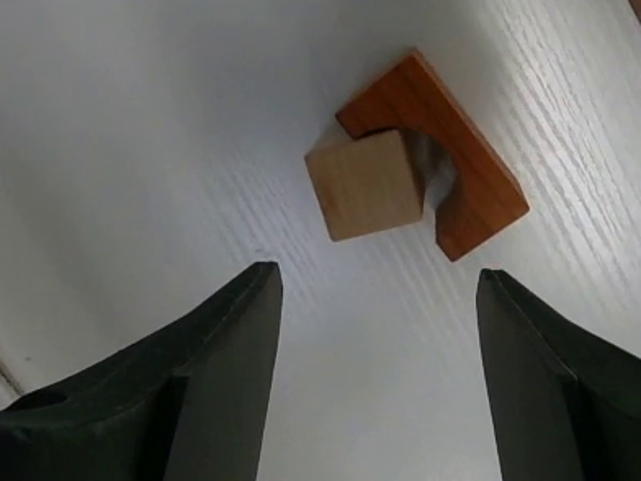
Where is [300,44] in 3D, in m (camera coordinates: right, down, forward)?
(-0.007, -0.065, 0.213)

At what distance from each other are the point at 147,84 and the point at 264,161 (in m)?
0.05

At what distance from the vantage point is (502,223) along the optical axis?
0.19 m

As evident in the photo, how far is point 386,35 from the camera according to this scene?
207 millimetres

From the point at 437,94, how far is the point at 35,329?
189 mm

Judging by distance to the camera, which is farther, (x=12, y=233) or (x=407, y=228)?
(x=12, y=233)

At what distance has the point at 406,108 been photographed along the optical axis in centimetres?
18.6

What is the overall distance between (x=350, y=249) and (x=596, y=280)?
0.09 metres

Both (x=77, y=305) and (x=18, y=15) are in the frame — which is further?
(x=77, y=305)

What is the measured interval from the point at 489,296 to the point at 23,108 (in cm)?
18.5

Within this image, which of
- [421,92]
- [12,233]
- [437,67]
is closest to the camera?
[421,92]

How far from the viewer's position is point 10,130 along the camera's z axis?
242mm

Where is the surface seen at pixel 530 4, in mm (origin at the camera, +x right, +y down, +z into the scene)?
(67, -76, 196)

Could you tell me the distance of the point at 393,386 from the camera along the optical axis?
0.835ft

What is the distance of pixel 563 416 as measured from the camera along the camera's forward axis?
82 millimetres

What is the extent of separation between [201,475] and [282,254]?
147 mm

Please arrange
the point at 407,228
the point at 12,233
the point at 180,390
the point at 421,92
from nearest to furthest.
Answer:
the point at 180,390 < the point at 421,92 < the point at 407,228 < the point at 12,233

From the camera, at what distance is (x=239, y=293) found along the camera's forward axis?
0.13 metres

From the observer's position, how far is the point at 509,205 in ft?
0.63

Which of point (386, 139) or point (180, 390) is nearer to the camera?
point (180, 390)

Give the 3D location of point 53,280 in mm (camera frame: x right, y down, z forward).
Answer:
(-103, 15, 262)

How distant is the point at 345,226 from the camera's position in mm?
202

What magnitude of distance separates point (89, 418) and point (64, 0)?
192mm
